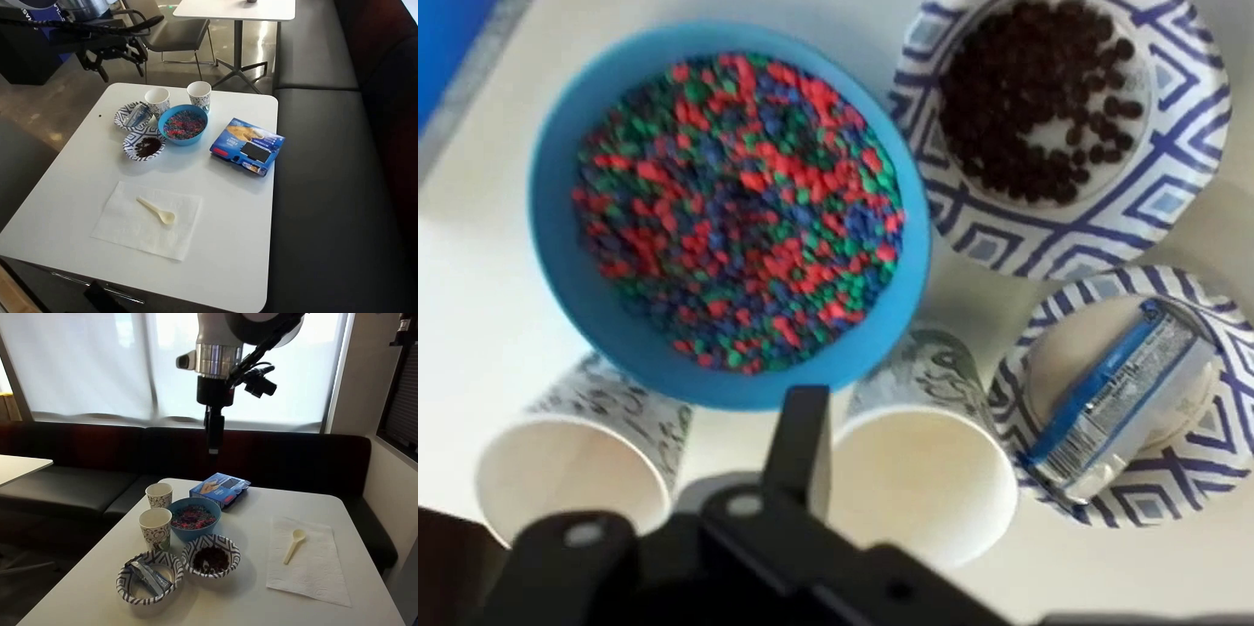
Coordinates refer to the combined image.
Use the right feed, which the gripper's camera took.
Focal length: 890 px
nearer of the striped bowl at column 1243, row 373 and the spot at pixel column 878, row 574 = The spot at pixel column 878, row 574.
the striped bowl at column 1243, row 373 ↔ the spot at pixel column 680, row 302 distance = 28.6 centimetres.
depth of the spot at pixel column 458, row 140 = 46.0 centimetres.
farther of the spot at pixel column 561, row 203 and the spot at pixel column 1117, row 594 = The spot at pixel column 1117, row 594.
viewer distance to the spot at pixel column 916, row 454 = 51.1 centimetres.
